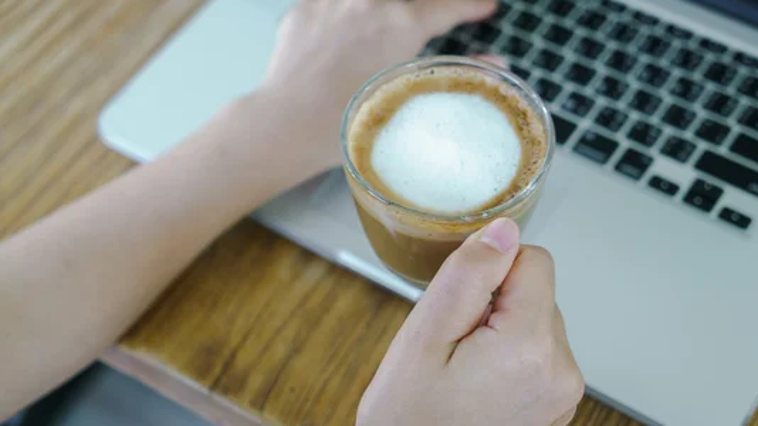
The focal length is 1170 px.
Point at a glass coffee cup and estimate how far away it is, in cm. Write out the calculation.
Position in the image: (423, 226)
Opposite edges: (378, 254), (506, 70)
Span in the image = sqrt((506 - 378)^2 + (254 - 70)^2) = 224 px
Real span ≈ 9.4 cm
Distance = focal length * real span / span in the image = 1170 * 9.4 / 224 = 49.1 cm
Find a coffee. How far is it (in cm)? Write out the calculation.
Position in the image: (443, 158)
Opposite edges: (369, 237), (514, 81)
Span in the image = sqrt((514 - 369)^2 + (237 - 81)^2) = 213 px
Real span ≈ 8.9 cm
Distance = focal length * real span / span in the image = 1170 * 8.9 / 213 = 48.9 cm
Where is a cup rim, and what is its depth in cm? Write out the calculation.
Position in the image: (449, 61)
Opposite edges: (341, 132), (554, 138)
Span in the image = sqrt((554 - 341)^2 + (138 - 132)^2) = 213 px
Real span ≈ 9.0 cm
Distance = focal length * real span / span in the image = 1170 * 9.0 / 213 = 49.4 cm
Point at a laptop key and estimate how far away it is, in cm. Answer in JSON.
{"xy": [735, 175], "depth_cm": 55.4}
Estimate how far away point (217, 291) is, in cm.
53.7
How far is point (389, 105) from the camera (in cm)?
50.3
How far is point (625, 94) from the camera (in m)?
0.58
